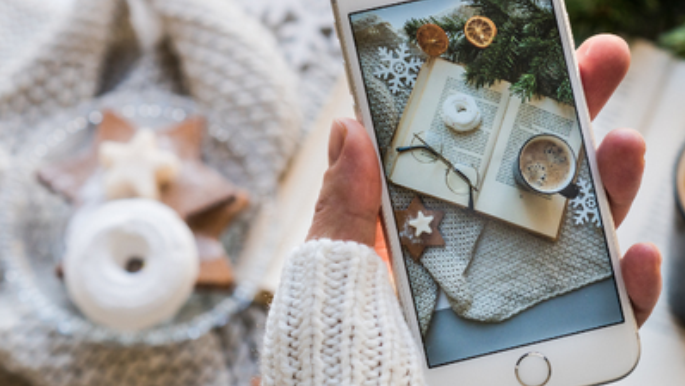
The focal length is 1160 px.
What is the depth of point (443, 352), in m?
0.398
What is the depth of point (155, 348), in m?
0.495
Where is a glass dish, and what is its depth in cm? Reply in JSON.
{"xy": [52, 216], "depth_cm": 51.1}
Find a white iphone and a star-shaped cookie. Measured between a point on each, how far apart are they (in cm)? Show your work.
White iphone: pixel (486, 168), depth ≈ 40.5 cm
Star-shaped cookie: pixel (174, 193), depth ≈ 50.1 cm
Gap in the image plane ≈ 13.6 cm
Depth gap = 50.1 - 40.5 = 9.6 cm
Total distance = sqrt(gap in the image plane^2 + depth gap^2) = sqrt(13.6^2 + 9.6^2) = 16.6 cm
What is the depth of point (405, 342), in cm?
38.9
